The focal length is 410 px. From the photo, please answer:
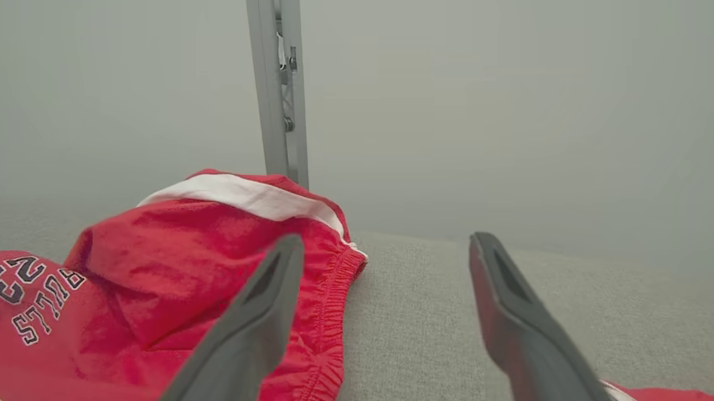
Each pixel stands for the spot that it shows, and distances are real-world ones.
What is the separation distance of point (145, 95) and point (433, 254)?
0.57 metres

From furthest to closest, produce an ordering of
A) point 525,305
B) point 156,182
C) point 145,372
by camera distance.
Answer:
point 156,182
point 145,372
point 525,305

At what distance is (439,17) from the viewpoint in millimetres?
555

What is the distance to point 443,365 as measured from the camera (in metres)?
0.27

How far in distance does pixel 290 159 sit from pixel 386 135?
17.9 cm

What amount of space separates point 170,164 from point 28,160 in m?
0.32

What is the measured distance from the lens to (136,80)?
692 millimetres

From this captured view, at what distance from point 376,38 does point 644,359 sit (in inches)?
19.51

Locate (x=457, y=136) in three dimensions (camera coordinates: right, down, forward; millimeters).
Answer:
(156, -99, 632)

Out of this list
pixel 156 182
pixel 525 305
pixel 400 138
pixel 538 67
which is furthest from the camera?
pixel 156 182

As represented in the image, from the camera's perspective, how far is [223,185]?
0.988 feet

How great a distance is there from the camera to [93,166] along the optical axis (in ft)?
2.62

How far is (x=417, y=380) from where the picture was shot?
261 mm

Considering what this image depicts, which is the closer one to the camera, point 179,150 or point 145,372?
point 145,372

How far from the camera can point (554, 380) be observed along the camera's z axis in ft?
0.21

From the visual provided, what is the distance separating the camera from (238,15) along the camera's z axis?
607mm

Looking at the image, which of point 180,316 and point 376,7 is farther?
point 376,7

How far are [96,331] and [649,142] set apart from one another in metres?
0.68

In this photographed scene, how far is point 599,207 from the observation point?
633 mm

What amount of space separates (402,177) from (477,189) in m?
0.12

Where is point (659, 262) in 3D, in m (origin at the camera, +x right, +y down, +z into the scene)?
(0.496, 0.102, 0.651)

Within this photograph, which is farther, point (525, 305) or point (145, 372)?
point (145, 372)

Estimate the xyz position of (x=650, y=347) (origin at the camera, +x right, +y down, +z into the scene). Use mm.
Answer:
(214, 107, 293)
